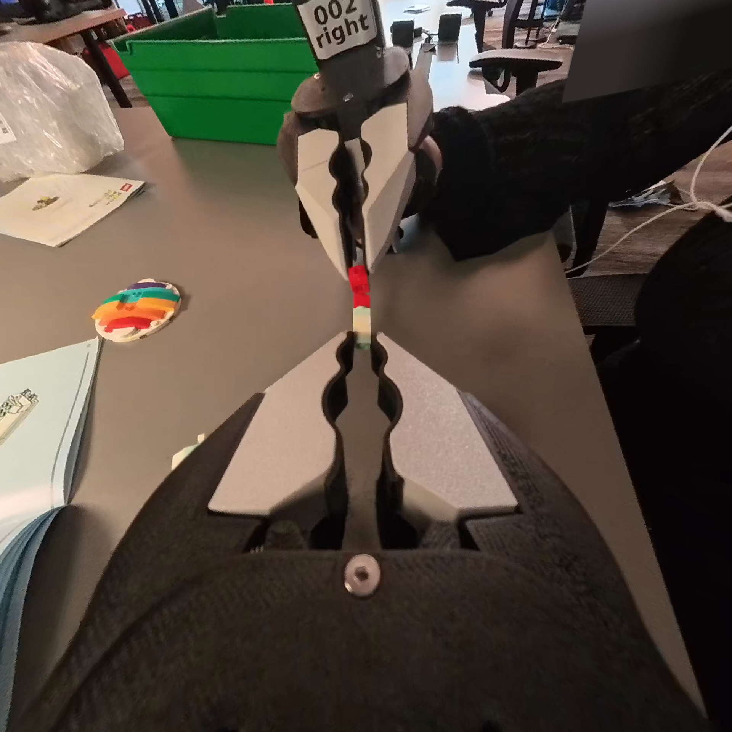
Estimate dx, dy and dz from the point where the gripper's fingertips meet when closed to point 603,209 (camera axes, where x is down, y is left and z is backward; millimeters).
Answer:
(-314, -498, -493)

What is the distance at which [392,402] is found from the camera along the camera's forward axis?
0.102 m

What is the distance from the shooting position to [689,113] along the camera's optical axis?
0.238m

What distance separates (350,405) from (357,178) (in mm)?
145

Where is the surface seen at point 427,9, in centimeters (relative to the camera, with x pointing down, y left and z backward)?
(-175.4, -30.1, -151.0)

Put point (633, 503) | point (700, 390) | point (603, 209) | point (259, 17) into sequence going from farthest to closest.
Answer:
point (603, 209) → point (259, 17) → point (700, 390) → point (633, 503)

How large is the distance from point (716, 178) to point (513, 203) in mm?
2395

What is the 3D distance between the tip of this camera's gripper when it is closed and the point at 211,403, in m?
0.114

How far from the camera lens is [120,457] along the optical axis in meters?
0.178

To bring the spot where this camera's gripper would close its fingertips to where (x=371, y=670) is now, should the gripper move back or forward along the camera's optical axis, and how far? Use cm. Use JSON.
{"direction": "back", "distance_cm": 11.1}

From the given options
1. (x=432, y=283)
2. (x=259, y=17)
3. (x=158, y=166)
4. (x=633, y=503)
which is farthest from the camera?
(x=259, y=17)

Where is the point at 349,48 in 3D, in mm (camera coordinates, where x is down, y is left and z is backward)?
(-196, 10, -190)

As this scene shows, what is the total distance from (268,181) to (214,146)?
0.147 meters

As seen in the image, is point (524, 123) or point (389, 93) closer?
point (389, 93)

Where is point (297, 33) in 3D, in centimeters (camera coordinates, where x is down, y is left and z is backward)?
(-49.5, 10.3, -45.8)

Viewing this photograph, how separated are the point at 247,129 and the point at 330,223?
387 mm

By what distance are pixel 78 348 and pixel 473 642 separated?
29.8 cm

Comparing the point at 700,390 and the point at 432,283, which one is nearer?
the point at 700,390

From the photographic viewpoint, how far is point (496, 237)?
26.4cm

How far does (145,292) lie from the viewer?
24.1 centimetres

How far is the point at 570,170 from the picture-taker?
26.9 centimetres

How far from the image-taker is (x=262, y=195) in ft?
1.125

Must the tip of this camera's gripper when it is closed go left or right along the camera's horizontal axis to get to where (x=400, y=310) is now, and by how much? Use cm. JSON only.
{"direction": "right", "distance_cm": 2.6}

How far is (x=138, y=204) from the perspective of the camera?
1.145 ft

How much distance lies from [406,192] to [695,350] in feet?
0.609

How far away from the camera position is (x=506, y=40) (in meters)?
1.626
